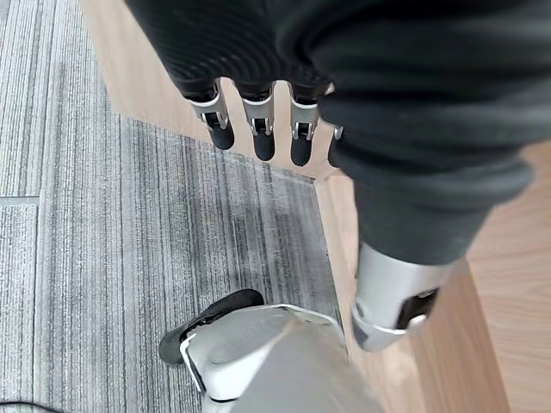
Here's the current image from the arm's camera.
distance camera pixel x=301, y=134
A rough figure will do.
I'd say 17cm.

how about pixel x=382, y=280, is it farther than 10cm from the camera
no

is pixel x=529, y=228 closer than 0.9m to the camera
yes

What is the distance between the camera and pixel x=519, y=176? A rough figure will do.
It's 5cm away.

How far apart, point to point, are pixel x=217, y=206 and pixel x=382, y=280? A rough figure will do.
51cm or so.

